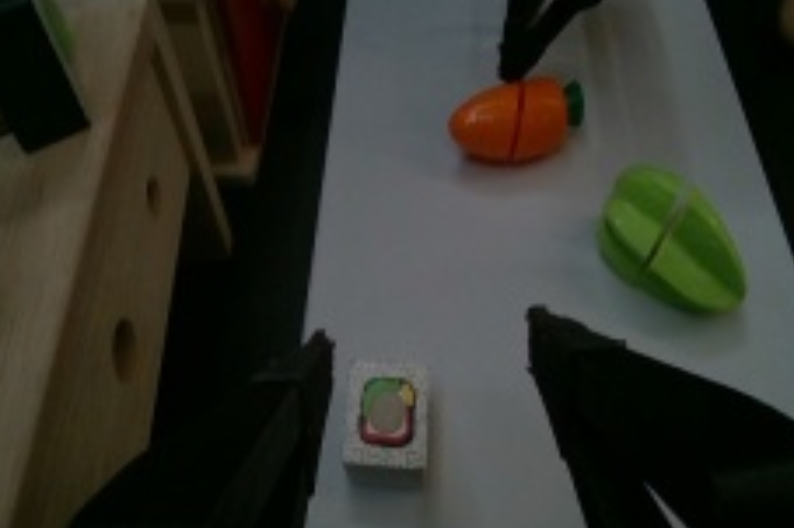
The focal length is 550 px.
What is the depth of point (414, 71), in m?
0.347
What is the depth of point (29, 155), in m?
0.161
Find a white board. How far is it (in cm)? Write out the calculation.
Pixel: (428, 264)
Edges: (316, 244), (785, 244)
Size in the image = 785 - 316 = 469 px
Physical size ≈ 25.1 cm
Distance from the camera = focal length * physical size / size in the image = 550 * 25.1 / 469 = 29.4 cm
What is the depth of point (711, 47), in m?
0.360
